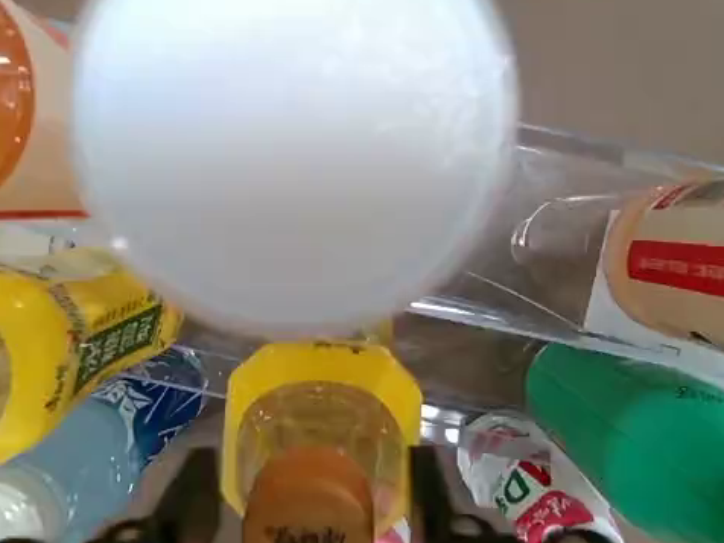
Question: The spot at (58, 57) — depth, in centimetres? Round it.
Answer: It's 15 cm away.

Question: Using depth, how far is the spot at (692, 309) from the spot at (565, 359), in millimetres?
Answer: Roughly 129 mm in a straight line.

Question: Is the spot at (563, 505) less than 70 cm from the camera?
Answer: yes

